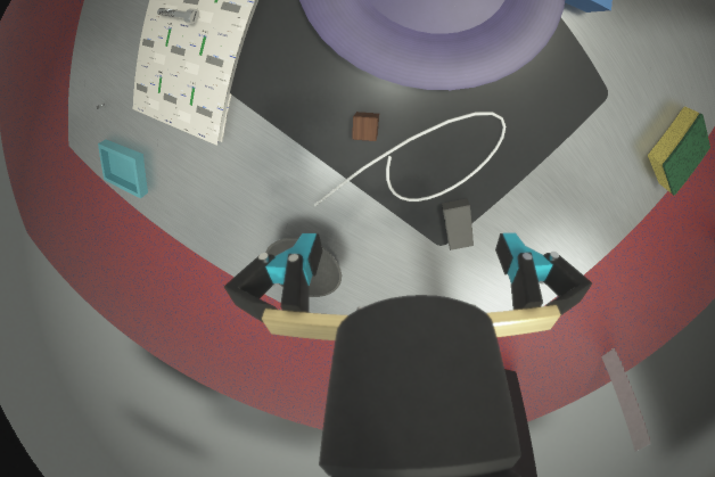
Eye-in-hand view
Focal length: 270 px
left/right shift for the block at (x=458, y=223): 5.6 cm to the right
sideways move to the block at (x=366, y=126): 3.2 cm to the left
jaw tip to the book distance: 25.2 cm
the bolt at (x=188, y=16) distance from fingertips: 27.4 cm
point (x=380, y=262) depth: 33.1 cm
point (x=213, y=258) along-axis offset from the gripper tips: 13.9 cm
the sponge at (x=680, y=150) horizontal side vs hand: right
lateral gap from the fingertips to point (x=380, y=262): 2.6 cm to the left
